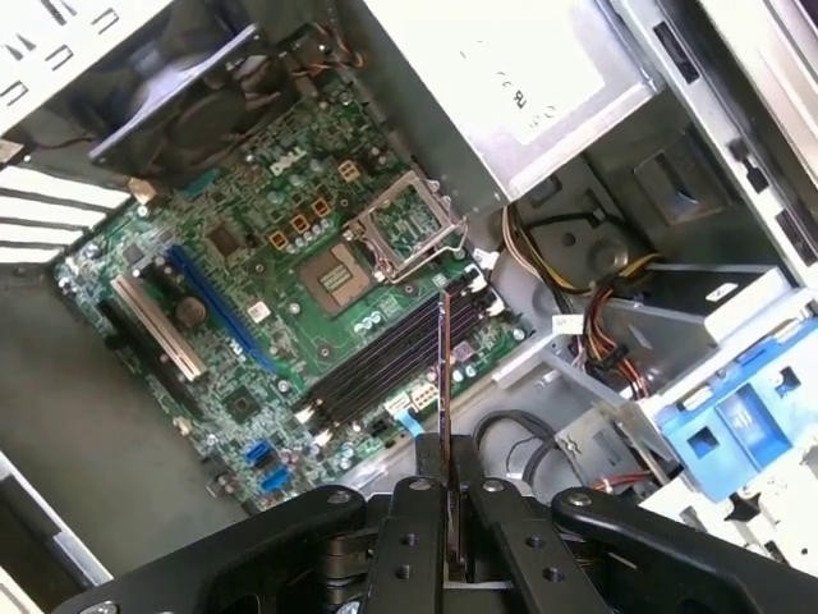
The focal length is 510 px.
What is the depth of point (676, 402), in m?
0.223
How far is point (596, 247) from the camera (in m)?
0.371
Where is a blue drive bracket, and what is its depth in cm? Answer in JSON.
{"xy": [759, 406], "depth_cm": 21.7}
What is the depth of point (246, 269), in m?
0.355
